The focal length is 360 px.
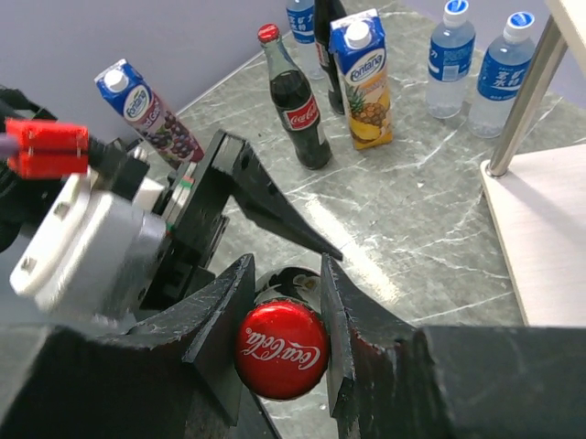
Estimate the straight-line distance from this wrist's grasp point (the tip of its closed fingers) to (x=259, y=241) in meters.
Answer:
0.504

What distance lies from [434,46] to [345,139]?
0.727ft

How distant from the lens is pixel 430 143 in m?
0.643

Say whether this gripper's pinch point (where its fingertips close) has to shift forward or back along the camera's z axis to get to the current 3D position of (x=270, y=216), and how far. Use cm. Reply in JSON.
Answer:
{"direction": "forward", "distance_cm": 7.5}

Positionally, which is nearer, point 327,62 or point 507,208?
point 507,208

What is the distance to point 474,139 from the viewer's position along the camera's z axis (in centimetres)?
62.4

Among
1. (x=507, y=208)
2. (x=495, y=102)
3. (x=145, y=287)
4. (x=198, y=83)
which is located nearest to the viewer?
(x=145, y=287)

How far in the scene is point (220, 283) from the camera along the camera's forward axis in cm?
10.8

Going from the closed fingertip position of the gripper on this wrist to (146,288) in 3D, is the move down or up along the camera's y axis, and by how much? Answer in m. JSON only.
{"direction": "down", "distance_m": 0.020}

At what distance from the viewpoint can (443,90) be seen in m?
0.597

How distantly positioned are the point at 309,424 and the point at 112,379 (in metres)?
0.541

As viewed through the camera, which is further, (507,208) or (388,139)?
(388,139)

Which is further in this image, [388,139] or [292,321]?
[388,139]

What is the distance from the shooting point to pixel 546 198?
1.612 ft

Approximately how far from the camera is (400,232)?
0.590 metres

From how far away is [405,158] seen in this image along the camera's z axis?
0.643 m

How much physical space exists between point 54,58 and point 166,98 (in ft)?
0.765

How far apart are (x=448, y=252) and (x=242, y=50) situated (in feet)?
2.204

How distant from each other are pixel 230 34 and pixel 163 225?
0.779 meters

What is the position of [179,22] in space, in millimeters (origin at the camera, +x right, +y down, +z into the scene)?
(-252, -407, 743)

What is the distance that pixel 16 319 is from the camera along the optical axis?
2.054ft

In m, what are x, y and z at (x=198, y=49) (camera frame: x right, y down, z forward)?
(-0.230, -0.380, 0.809)

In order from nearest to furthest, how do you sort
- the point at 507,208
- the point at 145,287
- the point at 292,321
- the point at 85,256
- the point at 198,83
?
the point at 292,321 → the point at 85,256 → the point at 145,287 → the point at 507,208 → the point at 198,83

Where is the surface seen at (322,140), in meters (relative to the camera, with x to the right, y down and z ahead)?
(0.040, -0.134, 0.626)

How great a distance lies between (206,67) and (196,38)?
0.239 ft

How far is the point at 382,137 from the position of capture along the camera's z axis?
64.6 cm

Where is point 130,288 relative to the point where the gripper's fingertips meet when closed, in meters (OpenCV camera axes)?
(-0.078, 0.016, 0.027)
